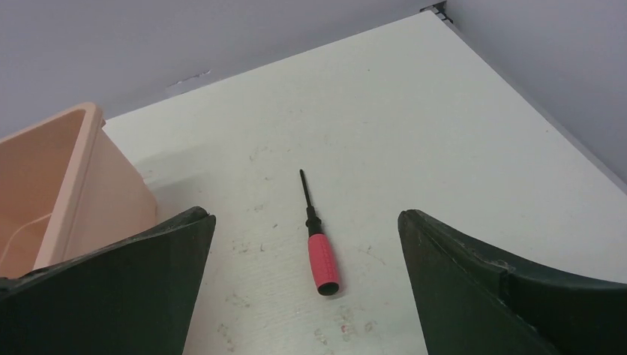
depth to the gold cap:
not in the image
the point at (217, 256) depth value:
33.7 centimeters
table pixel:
(445, 147)
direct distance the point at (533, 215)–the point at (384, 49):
33.7 centimeters
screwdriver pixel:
(317, 241)
